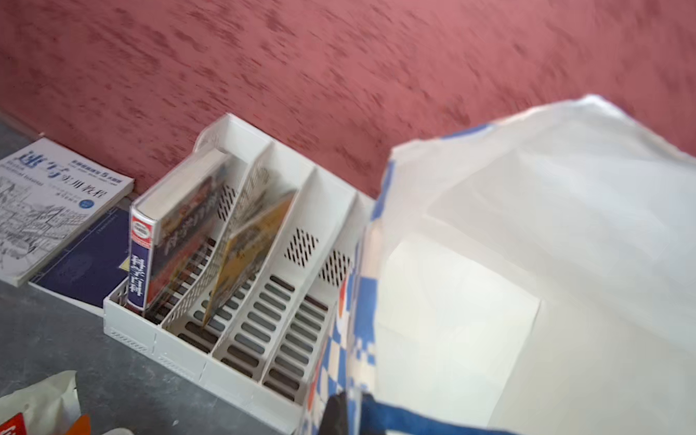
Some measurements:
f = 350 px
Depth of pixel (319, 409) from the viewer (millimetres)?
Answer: 122 millimetres.
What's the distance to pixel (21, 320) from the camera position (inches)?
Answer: 19.6 inches.
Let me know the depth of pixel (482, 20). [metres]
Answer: 0.411 metres.
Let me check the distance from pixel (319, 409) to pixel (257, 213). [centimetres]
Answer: 44.2 centimetres.
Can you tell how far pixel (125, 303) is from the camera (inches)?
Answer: 20.9 inches.
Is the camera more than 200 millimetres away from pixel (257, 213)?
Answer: Yep.
